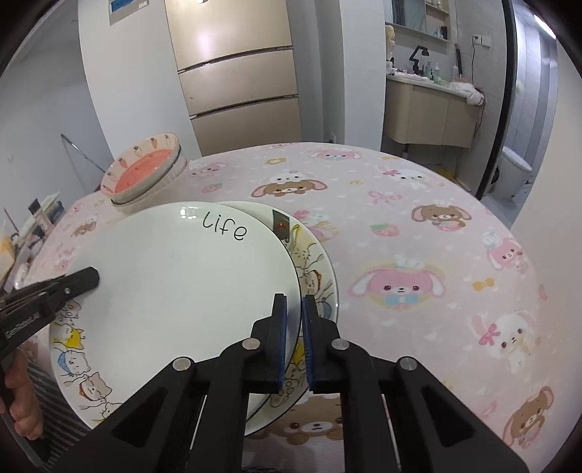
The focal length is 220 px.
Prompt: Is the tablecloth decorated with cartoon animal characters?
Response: Yes, the tablecloth has cartoon animals printed on it.

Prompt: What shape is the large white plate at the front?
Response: Round

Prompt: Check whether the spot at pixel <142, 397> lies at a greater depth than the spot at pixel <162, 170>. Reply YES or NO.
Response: NO

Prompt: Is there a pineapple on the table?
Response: No, there is no pineapple on the table.

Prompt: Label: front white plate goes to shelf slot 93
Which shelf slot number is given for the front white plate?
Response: The front white plate goes to shelf slot 93.

